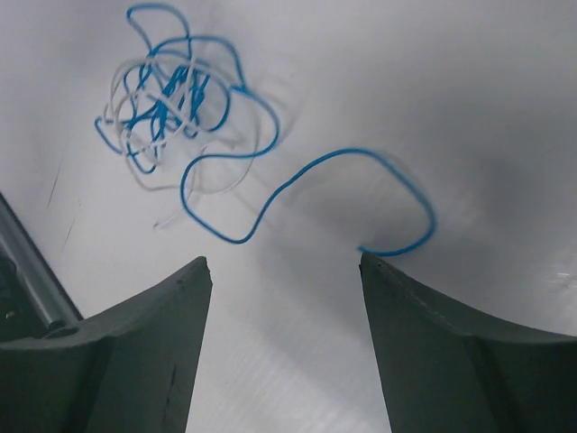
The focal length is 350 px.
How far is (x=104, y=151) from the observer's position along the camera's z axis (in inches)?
10.10

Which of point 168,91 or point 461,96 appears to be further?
point 168,91

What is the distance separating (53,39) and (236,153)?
0.224 meters

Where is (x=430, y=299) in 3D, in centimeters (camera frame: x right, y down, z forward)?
(3.8, 2.1, 9.4)

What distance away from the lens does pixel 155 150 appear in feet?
0.744

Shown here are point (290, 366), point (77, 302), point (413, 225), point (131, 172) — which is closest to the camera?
point (413, 225)

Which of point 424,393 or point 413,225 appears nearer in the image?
point 424,393

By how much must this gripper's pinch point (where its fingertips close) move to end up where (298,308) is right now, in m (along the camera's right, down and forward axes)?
(0.006, 0.026, 0.025)

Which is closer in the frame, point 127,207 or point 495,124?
point 495,124

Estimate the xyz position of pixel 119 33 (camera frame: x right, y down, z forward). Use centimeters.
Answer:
(-11.8, -13.0, 24.2)

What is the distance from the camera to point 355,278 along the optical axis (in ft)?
0.519

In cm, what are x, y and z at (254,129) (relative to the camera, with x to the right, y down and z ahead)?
(-1.8, -4.8, 18.5)

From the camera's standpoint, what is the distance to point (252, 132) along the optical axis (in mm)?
185

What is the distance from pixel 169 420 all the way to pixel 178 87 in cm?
18.2

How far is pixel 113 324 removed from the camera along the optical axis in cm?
7.9

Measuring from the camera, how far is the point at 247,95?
0.186 m

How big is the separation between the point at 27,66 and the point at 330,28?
0.991 feet

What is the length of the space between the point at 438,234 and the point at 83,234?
0.260 m

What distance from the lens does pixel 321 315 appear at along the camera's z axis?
0.551ft

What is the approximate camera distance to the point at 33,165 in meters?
0.314

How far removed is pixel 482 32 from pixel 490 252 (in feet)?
0.268

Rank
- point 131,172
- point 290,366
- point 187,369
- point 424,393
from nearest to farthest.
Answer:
1. point 424,393
2. point 187,369
3. point 290,366
4. point 131,172

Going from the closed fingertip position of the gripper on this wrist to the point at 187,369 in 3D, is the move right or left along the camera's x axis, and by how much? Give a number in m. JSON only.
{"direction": "left", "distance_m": 0.032}

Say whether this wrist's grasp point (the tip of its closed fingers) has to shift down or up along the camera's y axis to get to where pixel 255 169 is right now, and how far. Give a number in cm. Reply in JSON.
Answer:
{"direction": "up", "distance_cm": 4.5}

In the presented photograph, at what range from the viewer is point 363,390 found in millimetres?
158

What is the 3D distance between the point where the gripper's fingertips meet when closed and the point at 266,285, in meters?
0.040

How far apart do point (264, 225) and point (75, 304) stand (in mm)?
203
